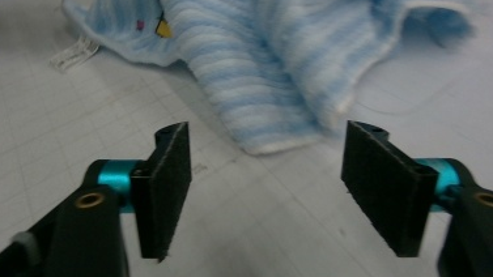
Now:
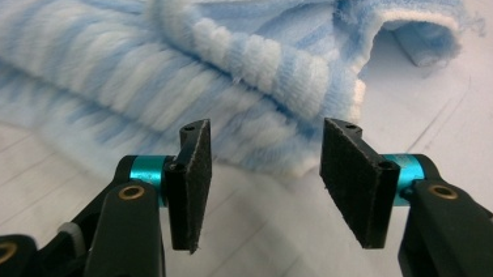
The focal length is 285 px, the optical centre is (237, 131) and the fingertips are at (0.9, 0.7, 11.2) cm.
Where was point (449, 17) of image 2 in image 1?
[461, 4]
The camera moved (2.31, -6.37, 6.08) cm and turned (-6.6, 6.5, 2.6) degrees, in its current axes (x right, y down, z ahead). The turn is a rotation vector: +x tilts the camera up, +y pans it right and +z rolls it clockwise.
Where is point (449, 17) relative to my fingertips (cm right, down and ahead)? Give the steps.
Match in image 1: (461, 4)
Lens distortion: small
Corrected for the turn = (461, 4) rotated by (6.6, -6.5, -2.6) degrees = (418, -35)
Parallax in y = -35 - 17 = -52 px
Pixels from centre = -35 - 131 = -166 px
Depth = (focal length * move down - pixels from centre * move ahead) / parallax = (285 * (-6.37) - (-166) * 6.08) / (-52) = (-1815.45 - (-1009.28)) / (-52) = -806.17 / (-52) = 15.5 cm
Right of the camera = (x - centre x) * depth / focal length = (449 - 237) * 15.5 / 285 = 11.5 cm
Down from the camera = (y - centre y) * depth / focal length = (17 - 131) * 15.5 / 285 = -6.2 cm
Offset = (right, down, depth) - fingertips = (11.5, -6.2, 15.5) - (0.9, 0.7, 11.2) = (10.6, -6.9, 4.3) cm
Between the fingers? no
